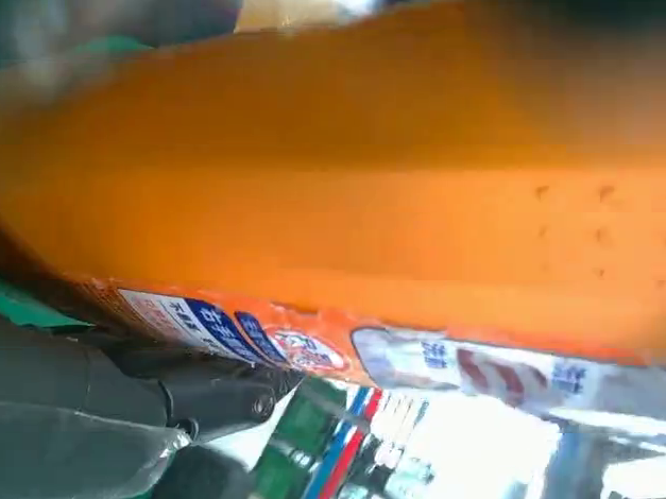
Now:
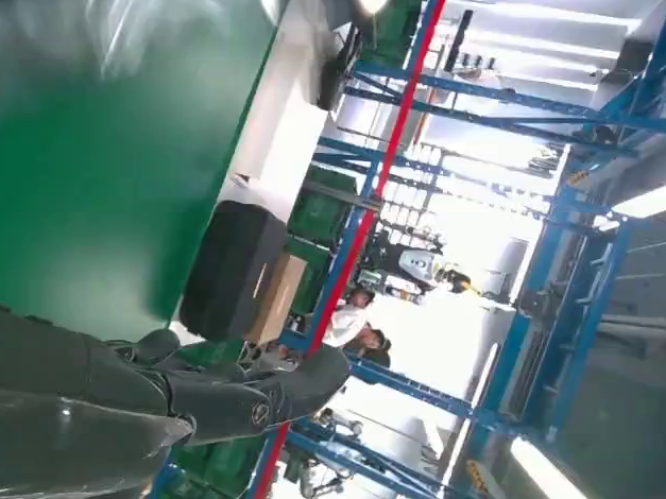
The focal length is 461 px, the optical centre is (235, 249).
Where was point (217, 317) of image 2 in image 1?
out of view
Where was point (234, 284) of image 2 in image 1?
out of view
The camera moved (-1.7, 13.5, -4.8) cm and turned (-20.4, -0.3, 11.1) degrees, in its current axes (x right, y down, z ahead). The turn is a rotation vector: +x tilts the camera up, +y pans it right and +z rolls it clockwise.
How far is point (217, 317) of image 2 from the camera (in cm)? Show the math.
Match in image 1: out of view, so can't triangulate
Depth by eye ≈ 84.5 cm
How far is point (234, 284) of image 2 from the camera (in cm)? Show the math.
Match in image 1: out of view, so can't triangulate
Depth by eye ≈ 84.9 cm
